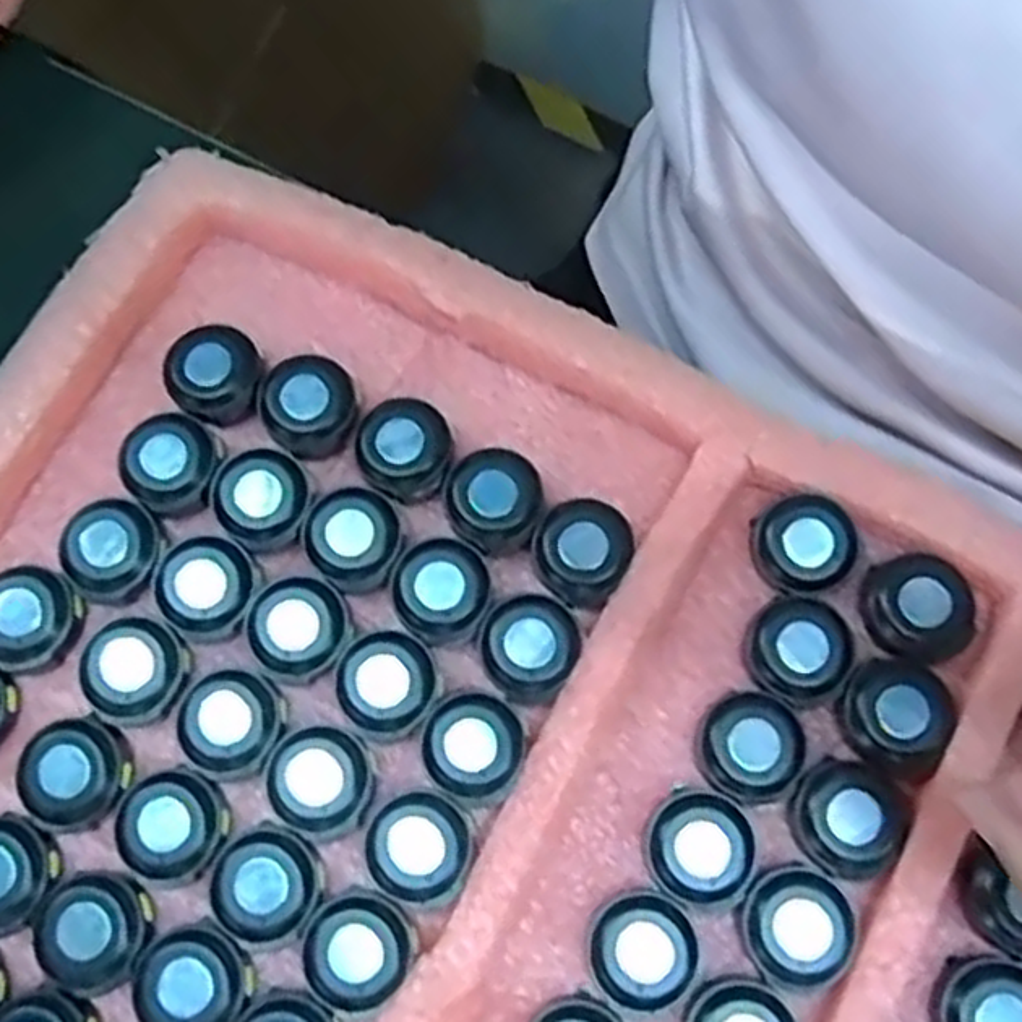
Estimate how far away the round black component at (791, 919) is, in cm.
28.3
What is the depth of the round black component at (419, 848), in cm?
28.9
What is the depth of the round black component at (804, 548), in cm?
31.0
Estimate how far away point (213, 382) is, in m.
0.325
